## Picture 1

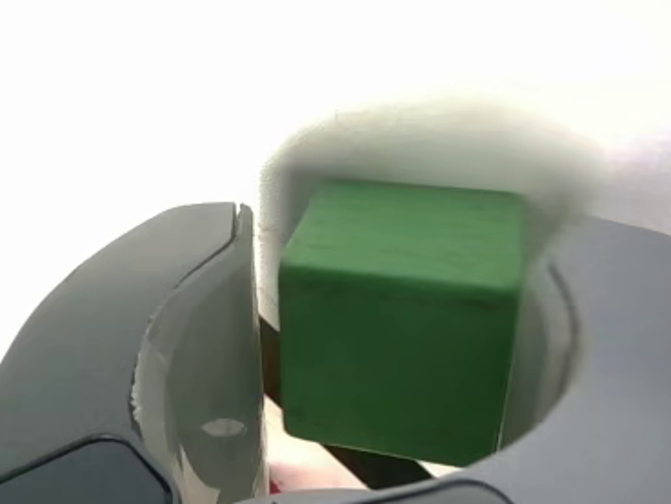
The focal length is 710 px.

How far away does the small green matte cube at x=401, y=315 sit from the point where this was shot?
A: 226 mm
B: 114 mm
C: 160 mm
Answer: B
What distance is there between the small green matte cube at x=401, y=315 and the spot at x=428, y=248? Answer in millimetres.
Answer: 14 mm
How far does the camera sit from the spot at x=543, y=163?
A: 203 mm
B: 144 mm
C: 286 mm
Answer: B
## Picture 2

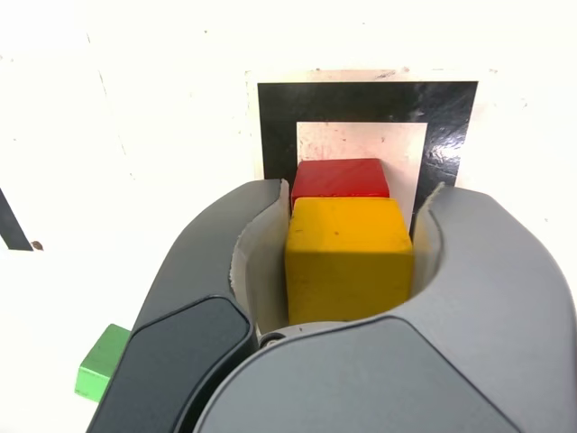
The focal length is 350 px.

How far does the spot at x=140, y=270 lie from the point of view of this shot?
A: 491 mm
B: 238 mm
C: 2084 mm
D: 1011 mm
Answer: B
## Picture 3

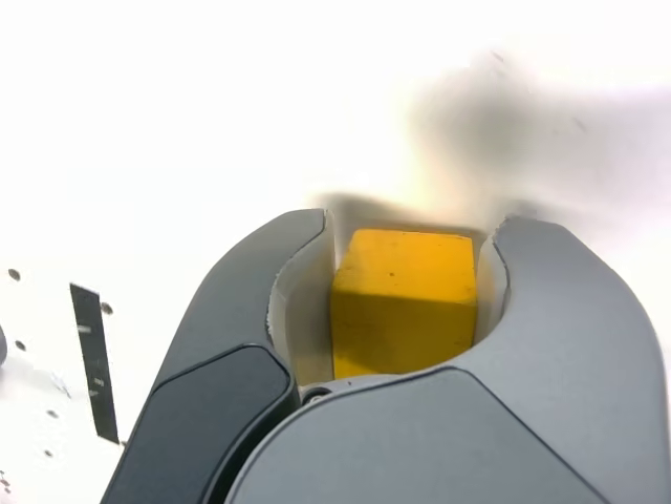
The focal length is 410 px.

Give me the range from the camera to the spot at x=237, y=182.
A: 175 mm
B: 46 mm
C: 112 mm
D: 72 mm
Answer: A
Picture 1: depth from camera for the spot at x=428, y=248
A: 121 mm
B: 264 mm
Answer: A
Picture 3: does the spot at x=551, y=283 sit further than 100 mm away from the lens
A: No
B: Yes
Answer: A
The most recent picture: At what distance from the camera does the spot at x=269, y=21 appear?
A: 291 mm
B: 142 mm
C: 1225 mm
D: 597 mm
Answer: B
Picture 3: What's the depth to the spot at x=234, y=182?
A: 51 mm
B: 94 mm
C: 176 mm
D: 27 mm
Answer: C
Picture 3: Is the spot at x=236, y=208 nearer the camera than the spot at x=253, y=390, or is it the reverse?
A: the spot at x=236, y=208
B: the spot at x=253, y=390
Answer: B
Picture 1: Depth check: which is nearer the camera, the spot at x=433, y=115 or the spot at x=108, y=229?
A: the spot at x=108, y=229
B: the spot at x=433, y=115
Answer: B
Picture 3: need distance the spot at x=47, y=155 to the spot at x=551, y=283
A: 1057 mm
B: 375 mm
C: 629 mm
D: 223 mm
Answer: D
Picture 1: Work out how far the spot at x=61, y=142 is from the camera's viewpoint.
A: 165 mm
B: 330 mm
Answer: A
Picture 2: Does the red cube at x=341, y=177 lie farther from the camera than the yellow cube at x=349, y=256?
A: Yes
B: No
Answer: A
